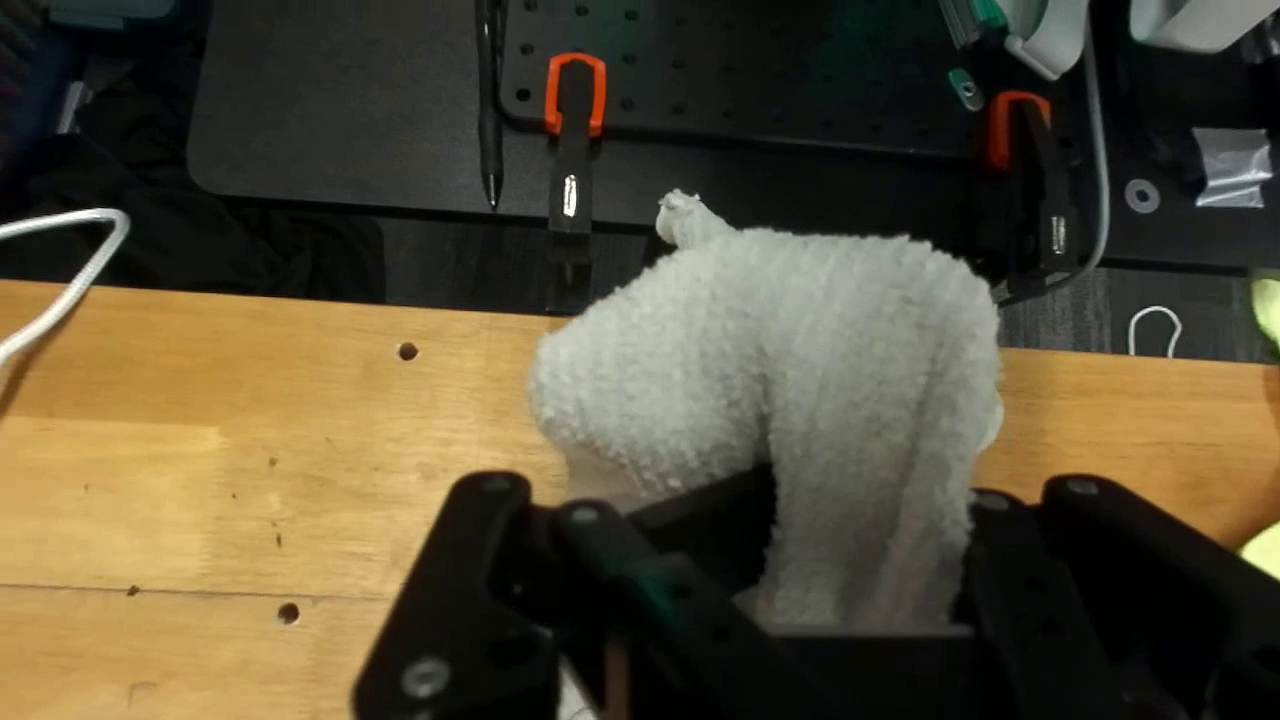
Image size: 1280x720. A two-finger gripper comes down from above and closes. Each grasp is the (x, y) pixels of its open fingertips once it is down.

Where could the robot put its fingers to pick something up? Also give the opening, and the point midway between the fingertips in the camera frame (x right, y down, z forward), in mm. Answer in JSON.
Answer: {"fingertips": [[966, 200], [1090, 236]], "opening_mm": 65, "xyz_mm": [190, -72, 362]}

